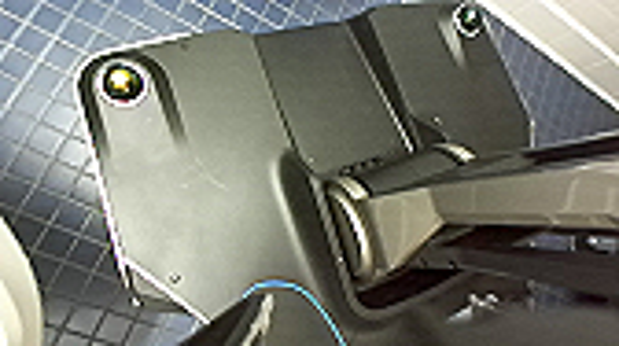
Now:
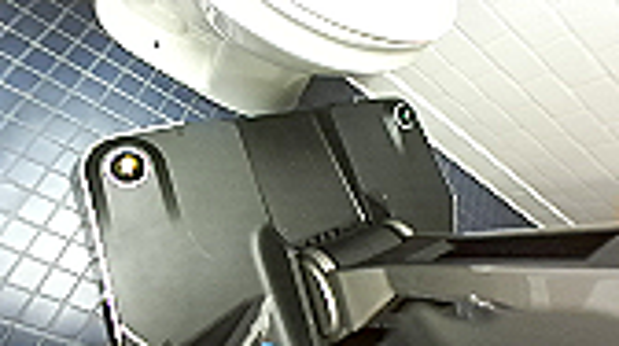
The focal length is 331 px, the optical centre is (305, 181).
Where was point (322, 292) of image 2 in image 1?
[351, 225]
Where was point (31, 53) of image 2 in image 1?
out of view
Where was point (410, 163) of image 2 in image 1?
[473, 79]
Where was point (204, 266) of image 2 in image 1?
[215, 197]
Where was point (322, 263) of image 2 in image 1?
[351, 190]
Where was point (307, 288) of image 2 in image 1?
[335, 222]
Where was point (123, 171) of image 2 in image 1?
[117, 87]
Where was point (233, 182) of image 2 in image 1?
[249, 101]
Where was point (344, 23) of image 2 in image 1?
out of view
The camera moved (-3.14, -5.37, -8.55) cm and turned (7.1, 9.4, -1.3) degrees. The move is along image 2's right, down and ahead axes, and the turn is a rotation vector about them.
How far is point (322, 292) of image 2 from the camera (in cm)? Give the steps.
Match in image 1: (351, 225)
Lens distortion: small
Corrected for the turn = (351, 225) rotated by (-7.1, -9.4, 1.3) degrees = (295, 268)
Parallax in x = 295 - 322 = -27 px
Pixels from centre = 295 - 305 = -10 px
Depth = (focal length * move right - pixels from centre * move ahead) / parallax = (331 * (-3.14) - (-10) * (-8.55)) / (-27) = (-1039.34 - 85.5) / (-27) = -1124.84 / (-27) = 41.7 cm
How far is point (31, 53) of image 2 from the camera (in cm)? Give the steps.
Match in image 1: out of view, so can't triangulate
Depth by eye: about 65.9 cm
